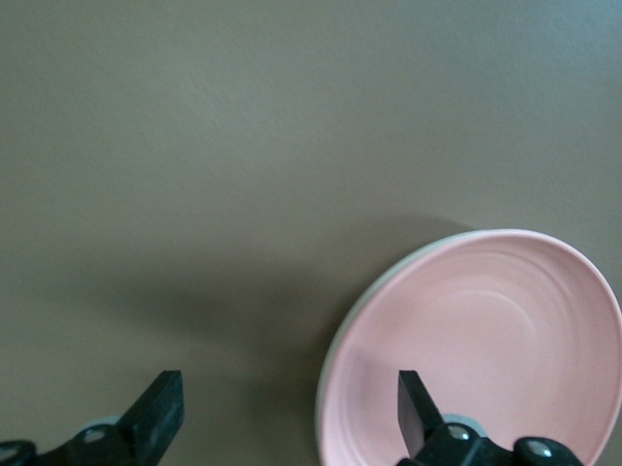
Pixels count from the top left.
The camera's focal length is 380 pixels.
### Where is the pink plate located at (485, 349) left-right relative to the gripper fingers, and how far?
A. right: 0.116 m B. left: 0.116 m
A.

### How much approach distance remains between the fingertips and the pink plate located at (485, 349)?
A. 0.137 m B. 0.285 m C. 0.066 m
C.

